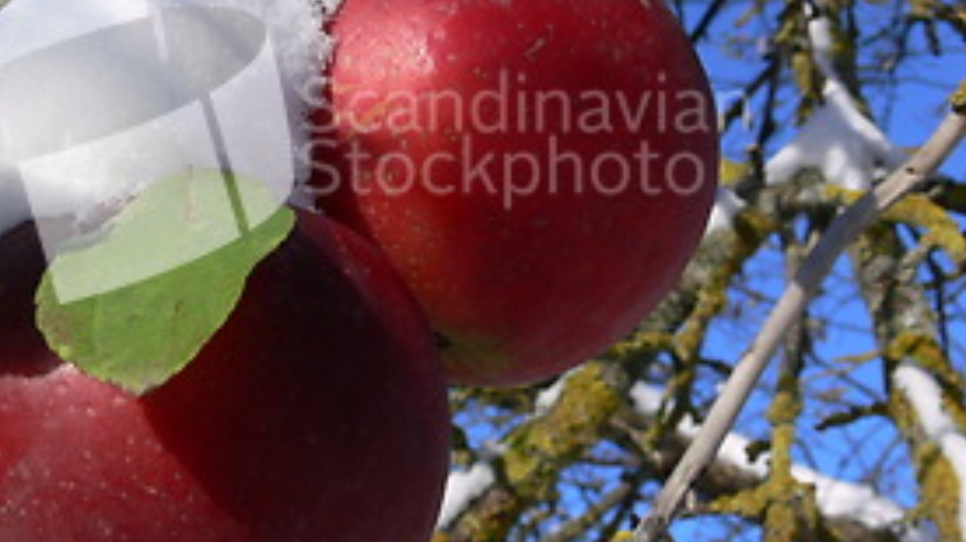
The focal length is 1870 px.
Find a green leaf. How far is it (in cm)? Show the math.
Pixel: (159, 277)
Opposite edges: (61, 354), (264, 190)
Span in pixels = √((264 − 61)² + (354 − 190)²) = 261 px
Real span ≈ 3.1 cm
Depth = focal length × real span / span in pixels = 1870 × 3.1 / 261 = 22.2 cm
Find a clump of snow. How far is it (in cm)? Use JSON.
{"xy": [117, 5], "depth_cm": 25.5}
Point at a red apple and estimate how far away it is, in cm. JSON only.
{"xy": [173, 473], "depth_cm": 23.3}
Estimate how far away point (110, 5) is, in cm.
25.5
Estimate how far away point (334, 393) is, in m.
0.238
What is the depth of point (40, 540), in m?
0.235
